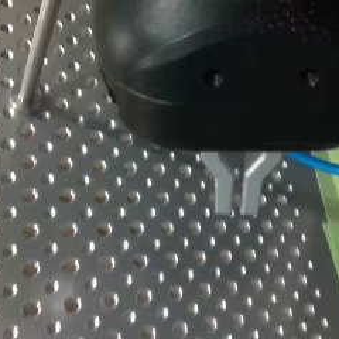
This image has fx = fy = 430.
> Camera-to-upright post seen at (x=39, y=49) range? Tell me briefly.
It's about 22 centimetres away.
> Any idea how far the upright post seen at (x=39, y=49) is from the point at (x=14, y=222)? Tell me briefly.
approx 9 centimetres
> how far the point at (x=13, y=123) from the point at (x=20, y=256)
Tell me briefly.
Best guess: 8 centimetres.
